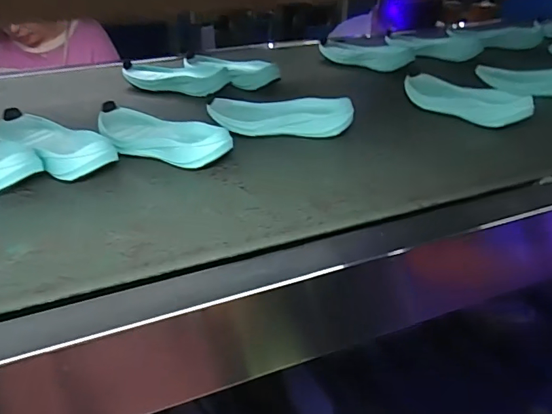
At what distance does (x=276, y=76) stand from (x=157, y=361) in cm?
50.9

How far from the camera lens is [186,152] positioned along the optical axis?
0.543 m

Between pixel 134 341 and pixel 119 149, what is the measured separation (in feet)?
1.071

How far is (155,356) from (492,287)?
610 millimetres

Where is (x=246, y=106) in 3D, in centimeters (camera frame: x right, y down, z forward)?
(-4.1, -13.9, 65.7)

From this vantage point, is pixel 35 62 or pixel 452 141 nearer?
pixel 452 141

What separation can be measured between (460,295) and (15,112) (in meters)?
0.779

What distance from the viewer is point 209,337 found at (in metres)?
0.781

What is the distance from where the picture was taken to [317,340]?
0.813 metres

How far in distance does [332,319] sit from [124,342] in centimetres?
34.5

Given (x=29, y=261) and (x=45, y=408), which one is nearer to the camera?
(x=29, y=261)

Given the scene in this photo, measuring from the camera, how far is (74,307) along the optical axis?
13.60 inches

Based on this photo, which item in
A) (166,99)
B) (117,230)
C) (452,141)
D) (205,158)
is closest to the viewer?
(117,230)

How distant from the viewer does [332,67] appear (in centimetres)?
96.9

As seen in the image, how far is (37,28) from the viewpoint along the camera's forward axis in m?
1.270

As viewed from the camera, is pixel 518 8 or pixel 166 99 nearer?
pixel 166 99

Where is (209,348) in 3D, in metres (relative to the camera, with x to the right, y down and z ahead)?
(-0.108, 0.231, 0.775)

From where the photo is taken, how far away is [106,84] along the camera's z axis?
0.823m

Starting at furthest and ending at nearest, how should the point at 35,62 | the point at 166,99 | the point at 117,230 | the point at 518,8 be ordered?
the point at 518,8, the point at 35,62, the point at 166,99, the point at 117,230

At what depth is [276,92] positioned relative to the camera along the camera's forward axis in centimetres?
83.6

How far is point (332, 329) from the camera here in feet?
2.695

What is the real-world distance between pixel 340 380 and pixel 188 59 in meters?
0.641

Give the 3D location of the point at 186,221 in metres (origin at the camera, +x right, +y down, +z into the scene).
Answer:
(-0.086, 0.014, 0.456)
